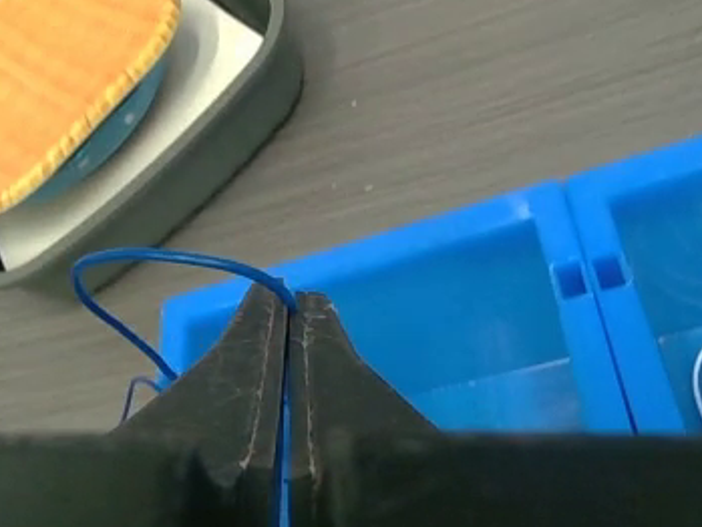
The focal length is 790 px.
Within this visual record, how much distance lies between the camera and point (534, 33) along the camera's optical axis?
43.0cm

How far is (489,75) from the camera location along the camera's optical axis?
1.407ft

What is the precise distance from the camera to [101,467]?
34mm

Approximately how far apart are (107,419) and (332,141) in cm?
19.9

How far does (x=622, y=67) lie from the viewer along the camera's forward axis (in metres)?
0.397

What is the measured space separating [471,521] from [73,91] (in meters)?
0.496

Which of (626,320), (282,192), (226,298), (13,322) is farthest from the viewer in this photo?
(13,322)

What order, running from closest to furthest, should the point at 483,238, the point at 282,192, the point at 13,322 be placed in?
the point at 483,238 → the point at 282,192 → the point at 13,322

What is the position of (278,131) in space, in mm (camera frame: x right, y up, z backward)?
(-45, 81, -475)

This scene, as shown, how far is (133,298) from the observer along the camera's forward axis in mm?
460

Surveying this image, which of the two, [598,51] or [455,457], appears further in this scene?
[598,51]

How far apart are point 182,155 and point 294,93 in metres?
0.088

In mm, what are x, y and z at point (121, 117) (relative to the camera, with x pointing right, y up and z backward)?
(-134, 85, -448)

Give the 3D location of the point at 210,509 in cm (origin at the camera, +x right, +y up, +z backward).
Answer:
(-0.8, -1.4, -4.5)

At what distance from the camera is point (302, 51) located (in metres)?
0.500

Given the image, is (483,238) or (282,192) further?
(282,192)

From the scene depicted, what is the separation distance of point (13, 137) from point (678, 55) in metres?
0.384

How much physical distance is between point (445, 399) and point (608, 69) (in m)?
0.187

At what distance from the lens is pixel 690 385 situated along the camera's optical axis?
0.309 metres

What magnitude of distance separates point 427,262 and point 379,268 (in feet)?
0.053

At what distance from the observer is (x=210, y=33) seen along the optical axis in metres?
0.501

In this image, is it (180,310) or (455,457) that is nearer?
(455,457)

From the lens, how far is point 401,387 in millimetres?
350
